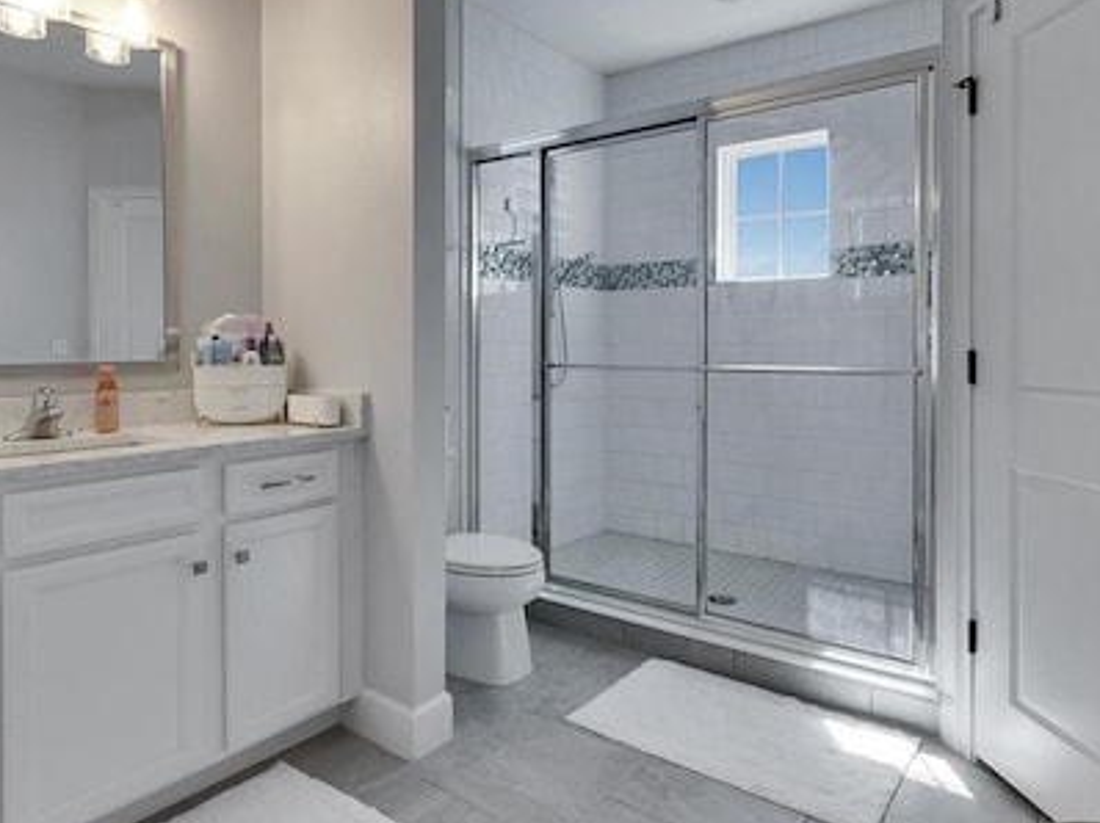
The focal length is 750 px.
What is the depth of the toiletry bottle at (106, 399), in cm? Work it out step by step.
Edge pixels: (106, 364), (106, 434)
Physical size ≈ 19.0 cm
Size in pixels = 434 − 364 = 70 px
Distance = focal length × physical size / size in pixels = 750 × 19.0 / 70 = 203.6 cm
